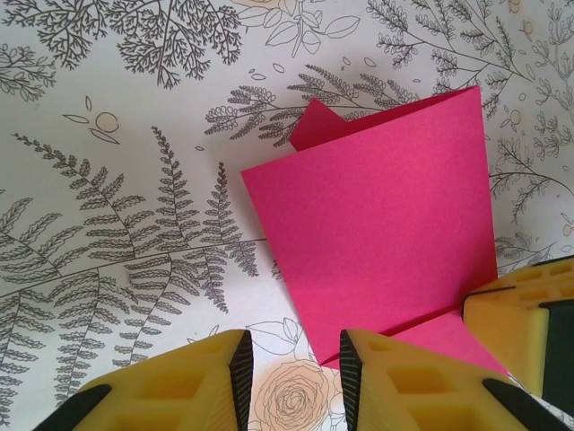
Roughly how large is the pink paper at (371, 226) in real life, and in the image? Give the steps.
True span: about 9.2 cm
Opposite edges: (279, 264), (487, 179)
Span in pixels = sqrt((487 - 279)^2 + (264 - 179)^2) = 225 px
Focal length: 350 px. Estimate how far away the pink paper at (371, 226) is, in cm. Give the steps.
Distance from the camera = focal length * true span / span in pixels = 350 * 9.2 / 225 = 14.3 cm
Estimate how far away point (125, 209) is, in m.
0.129
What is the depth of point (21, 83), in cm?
11.5
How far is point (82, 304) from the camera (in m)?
0.125
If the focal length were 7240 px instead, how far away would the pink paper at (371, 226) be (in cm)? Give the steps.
Distance from the camera = focal length * true span / span in pixels = 7240 * 9.2 / 225 = 296.0 cm
